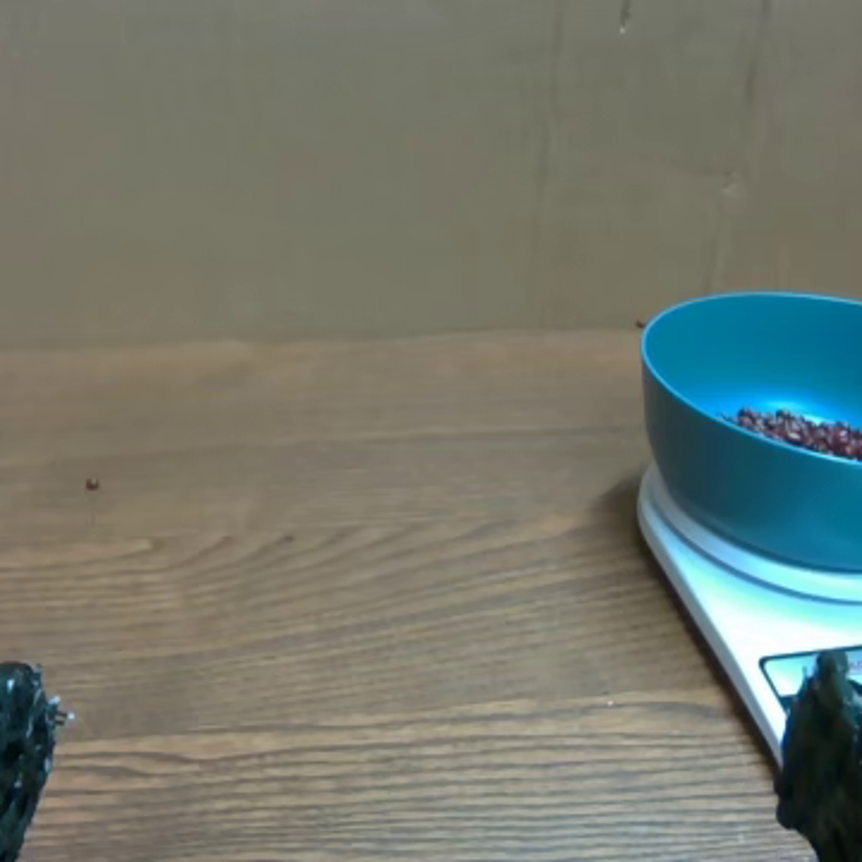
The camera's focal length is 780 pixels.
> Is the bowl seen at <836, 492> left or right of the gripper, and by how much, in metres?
0.145 to the right
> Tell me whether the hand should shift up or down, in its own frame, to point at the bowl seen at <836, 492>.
down
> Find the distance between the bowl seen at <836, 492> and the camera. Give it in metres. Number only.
0.276
